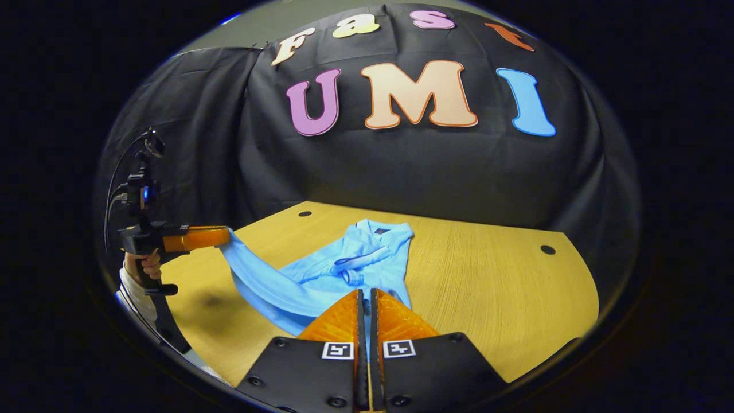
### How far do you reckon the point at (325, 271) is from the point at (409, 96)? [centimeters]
around 61.0 cm

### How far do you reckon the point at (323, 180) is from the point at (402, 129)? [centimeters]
around 38.9 cm

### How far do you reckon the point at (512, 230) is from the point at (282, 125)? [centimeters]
around 102.6 cm

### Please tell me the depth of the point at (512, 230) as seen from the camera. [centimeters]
around 45.9 cm

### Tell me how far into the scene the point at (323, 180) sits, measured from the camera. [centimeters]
around 73.1 cm

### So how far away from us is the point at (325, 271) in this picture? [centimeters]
around 35.6 cm

